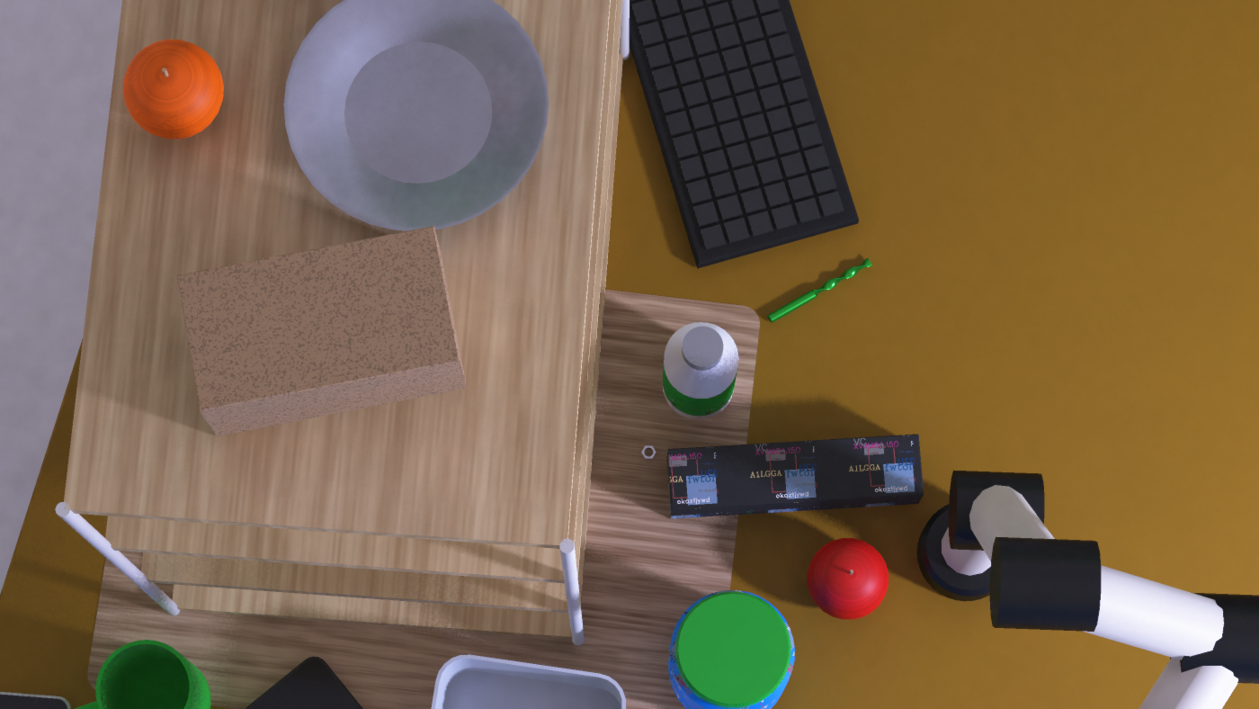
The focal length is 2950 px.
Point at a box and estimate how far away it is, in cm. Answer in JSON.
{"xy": [321, 331], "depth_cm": 172.7}
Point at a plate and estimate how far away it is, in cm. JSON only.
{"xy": [415, 109], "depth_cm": 183.3}
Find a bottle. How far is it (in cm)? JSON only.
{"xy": [700, 371], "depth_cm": 214.5}
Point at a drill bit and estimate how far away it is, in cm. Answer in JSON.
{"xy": [816, 292], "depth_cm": 227.2}
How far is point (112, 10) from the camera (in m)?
3.062
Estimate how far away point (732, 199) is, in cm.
227.6
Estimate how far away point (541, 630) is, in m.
2.206
